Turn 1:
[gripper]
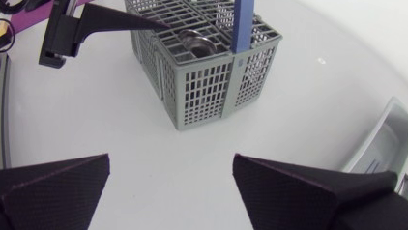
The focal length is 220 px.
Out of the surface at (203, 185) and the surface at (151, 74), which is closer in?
The surface at (203, 185).
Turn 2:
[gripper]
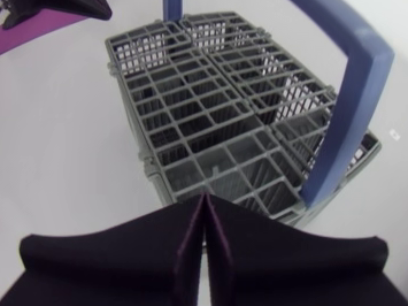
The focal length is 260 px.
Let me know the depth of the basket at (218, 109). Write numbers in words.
Seventeen centimetres.
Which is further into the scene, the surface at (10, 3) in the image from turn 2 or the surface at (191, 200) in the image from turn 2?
The surface at (10, 3) in the image from turn 2.
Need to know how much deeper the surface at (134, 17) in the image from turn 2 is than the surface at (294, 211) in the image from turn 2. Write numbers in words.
Thirty-eight centimetres.
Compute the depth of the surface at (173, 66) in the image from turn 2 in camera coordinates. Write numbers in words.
Nineteen centimetres.
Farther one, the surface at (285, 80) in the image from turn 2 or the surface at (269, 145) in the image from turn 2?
The surface at (285, 80) in the image from turn 2.
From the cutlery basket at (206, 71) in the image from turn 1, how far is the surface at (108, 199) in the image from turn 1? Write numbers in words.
Nineteen centimetres.
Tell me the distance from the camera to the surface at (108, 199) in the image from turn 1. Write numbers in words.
Twenty-three centimetres.
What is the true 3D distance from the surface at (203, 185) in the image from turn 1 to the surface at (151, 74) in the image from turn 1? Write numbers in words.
Eighteen centimetres.
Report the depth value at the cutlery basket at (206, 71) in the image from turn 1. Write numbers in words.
Twenty-three centimetres.
